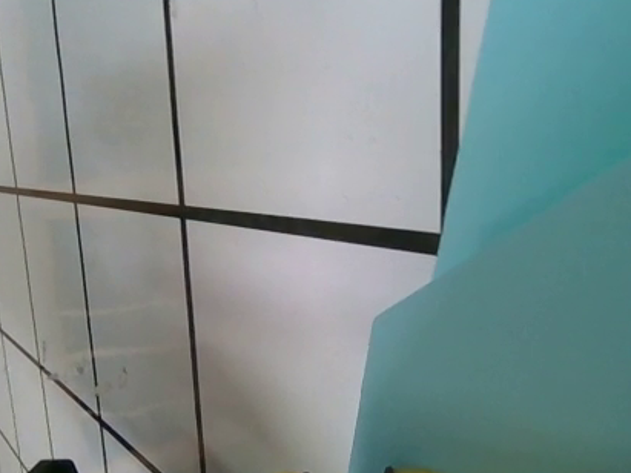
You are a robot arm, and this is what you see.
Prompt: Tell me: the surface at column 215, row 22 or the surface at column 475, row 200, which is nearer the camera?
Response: The surface at column 475, row 200, by the look of it.

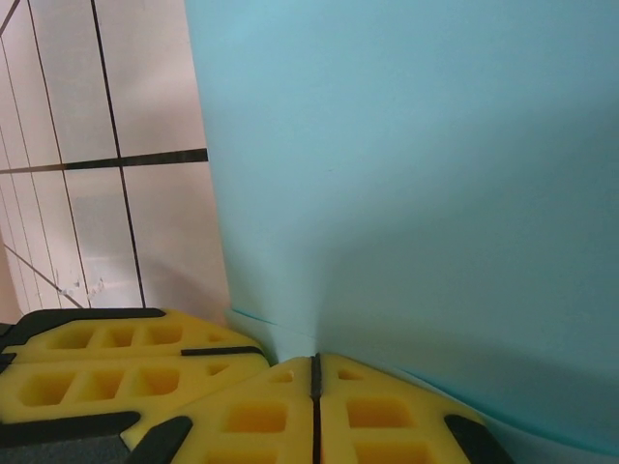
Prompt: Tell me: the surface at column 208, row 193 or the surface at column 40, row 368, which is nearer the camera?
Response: The surface at column 40, row 368, by the look of it.

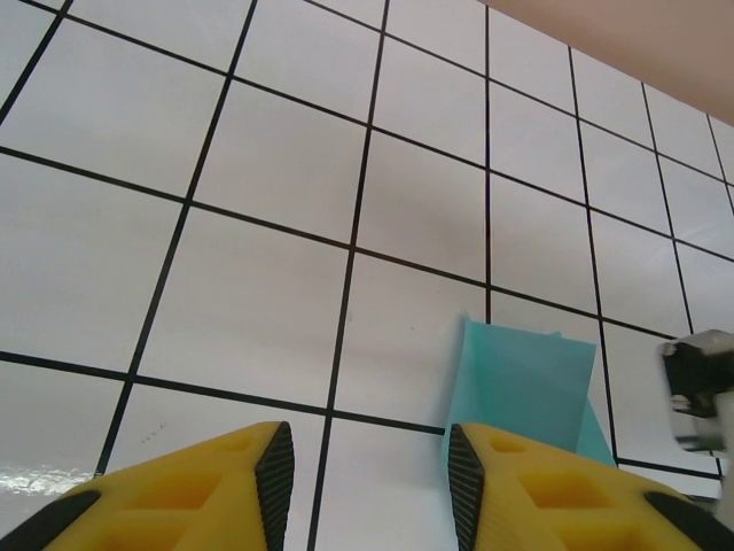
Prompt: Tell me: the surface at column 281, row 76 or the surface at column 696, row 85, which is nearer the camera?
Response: The surface at column 281, row 76, by the look of it.

